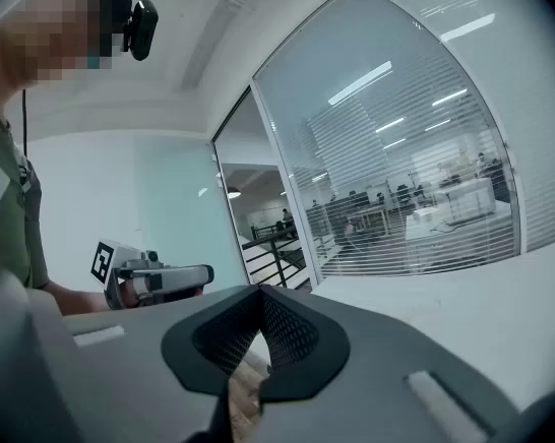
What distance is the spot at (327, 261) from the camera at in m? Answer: 0.910
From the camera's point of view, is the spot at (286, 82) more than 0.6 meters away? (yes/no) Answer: yes
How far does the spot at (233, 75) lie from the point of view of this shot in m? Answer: 1.050
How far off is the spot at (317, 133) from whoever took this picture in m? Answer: 0.780
